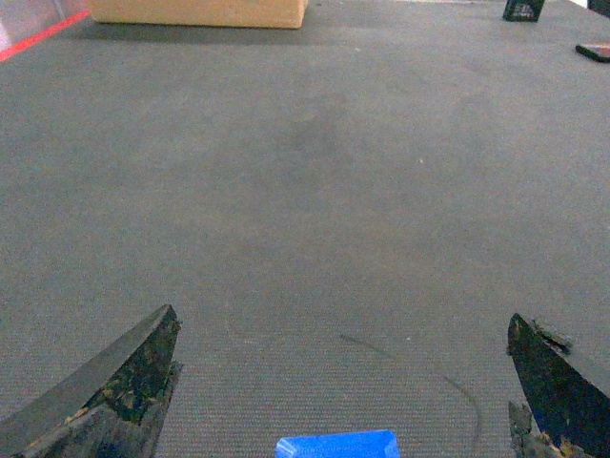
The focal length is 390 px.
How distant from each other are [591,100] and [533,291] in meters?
0.46

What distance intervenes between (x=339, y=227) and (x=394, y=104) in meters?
0.29

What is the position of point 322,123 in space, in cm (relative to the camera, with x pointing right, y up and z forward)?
(1.0, 15.1, 50.4)

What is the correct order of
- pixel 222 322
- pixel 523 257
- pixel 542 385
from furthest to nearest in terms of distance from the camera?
pixel 523 257
pixel 222 322
pixel 542 385

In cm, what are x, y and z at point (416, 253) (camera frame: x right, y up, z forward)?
(8.5, -1.2, 32.4)

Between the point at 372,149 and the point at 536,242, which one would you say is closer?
the point at 536,242

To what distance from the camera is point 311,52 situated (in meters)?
0.73

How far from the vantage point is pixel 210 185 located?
39.2cm

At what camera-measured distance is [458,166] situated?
43.2cm

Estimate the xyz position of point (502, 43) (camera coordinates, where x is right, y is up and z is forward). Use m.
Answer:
(0.391, 0.408, 0.800)

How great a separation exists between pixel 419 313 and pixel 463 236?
10.3 centimetres

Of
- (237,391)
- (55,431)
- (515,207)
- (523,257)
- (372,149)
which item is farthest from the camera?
(372,149)

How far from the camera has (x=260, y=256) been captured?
0.32 meters

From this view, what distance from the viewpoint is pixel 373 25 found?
0.88m

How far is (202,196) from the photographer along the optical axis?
1.239ft

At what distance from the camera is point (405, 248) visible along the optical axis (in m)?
0.33

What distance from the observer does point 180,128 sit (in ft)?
1.60

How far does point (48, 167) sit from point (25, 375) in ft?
0.86

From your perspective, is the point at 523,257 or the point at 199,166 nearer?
the point at 523,257

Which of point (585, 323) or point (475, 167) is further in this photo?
point (475, 167)

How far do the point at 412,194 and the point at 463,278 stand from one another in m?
0.12

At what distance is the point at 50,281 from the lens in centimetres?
29.3

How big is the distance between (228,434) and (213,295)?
102 mm
